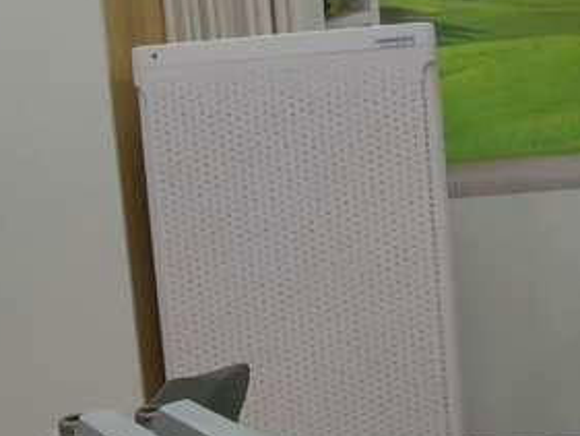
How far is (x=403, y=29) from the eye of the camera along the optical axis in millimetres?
1407

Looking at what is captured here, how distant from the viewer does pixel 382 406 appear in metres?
1.518

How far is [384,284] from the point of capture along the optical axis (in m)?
1.485

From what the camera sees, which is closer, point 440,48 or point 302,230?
point 302,230

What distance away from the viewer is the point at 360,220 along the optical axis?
1479mm

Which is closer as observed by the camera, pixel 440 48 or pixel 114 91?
pixel 114 91

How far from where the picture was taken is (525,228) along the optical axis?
6.328ft

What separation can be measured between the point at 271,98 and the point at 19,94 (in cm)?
48.7

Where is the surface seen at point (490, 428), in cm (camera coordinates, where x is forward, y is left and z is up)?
(201.2, -50.3, -53.0)

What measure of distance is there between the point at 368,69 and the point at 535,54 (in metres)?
0.627

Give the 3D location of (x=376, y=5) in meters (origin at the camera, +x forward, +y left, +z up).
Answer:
(1.934, -0.209, 0.511)

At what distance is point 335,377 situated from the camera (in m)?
1.527

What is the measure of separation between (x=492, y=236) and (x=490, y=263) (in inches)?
2.63

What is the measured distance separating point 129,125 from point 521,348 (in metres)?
1.070

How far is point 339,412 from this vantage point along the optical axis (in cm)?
153.5

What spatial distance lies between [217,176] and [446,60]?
0.693 meters

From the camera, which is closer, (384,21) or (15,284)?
(15,284)

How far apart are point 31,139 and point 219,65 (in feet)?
1.301

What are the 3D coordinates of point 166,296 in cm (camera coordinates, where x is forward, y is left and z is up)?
(156.9, 22.6, -14.6)

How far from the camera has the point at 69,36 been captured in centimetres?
156.8

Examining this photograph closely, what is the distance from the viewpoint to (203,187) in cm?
152.8
